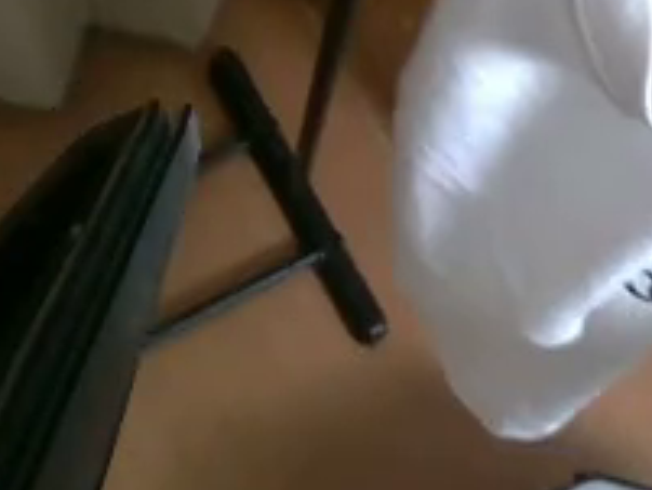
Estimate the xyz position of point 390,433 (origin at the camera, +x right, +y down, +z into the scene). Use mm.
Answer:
(76, 207, 1184)

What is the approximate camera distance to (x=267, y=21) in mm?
1353

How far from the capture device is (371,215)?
126.4 cm

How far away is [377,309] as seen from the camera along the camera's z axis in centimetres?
120.9

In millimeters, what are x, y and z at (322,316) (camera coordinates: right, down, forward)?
(1, 79, 1226)

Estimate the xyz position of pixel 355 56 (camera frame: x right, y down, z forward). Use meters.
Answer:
(0.041, -0.241, 1.332)

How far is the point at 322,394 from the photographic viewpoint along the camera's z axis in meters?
1.196

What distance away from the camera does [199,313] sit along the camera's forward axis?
1.214 meters

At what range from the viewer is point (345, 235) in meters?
1.256

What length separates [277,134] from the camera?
127.7cm

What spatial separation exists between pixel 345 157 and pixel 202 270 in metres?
0.217

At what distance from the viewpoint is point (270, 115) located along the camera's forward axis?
1.297m

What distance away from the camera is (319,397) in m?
1.194
